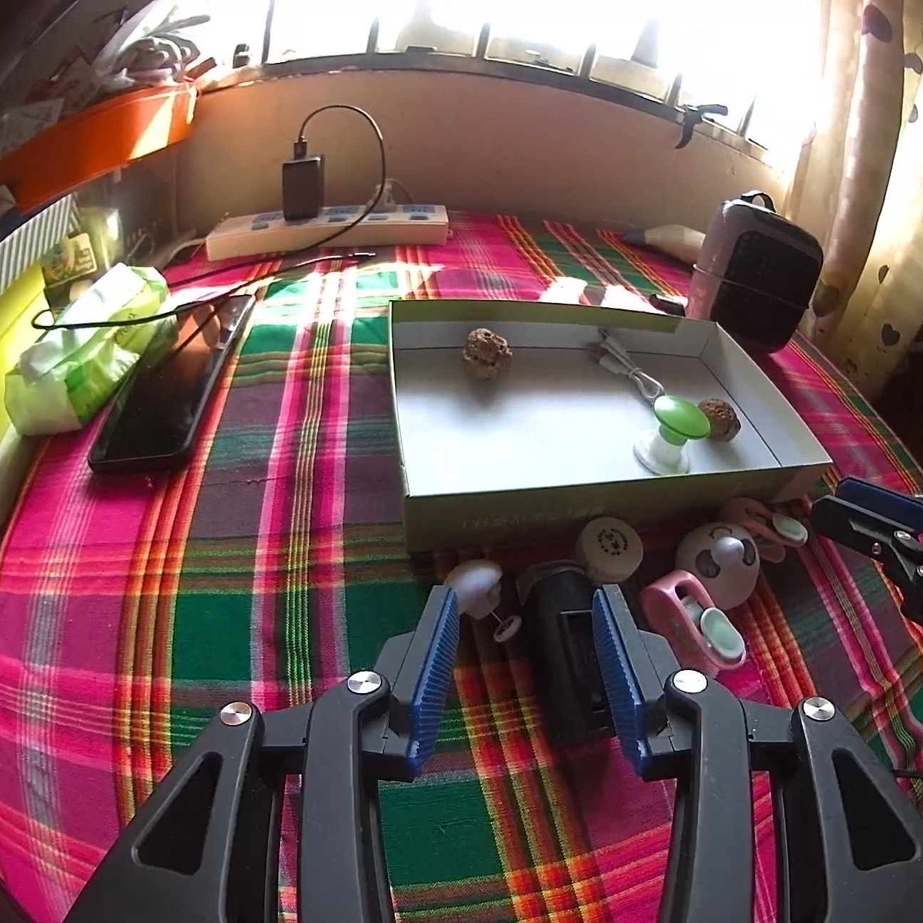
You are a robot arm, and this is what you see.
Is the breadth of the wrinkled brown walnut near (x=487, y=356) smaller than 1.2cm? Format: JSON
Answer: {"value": false}
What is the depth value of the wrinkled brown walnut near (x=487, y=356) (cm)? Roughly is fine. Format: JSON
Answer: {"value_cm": 23}
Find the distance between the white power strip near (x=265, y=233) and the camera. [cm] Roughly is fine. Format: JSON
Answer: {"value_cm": 32}
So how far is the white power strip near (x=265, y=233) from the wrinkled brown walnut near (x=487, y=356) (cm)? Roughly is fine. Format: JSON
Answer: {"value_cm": 31}
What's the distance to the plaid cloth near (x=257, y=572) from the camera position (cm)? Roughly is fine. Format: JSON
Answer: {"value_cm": 15}
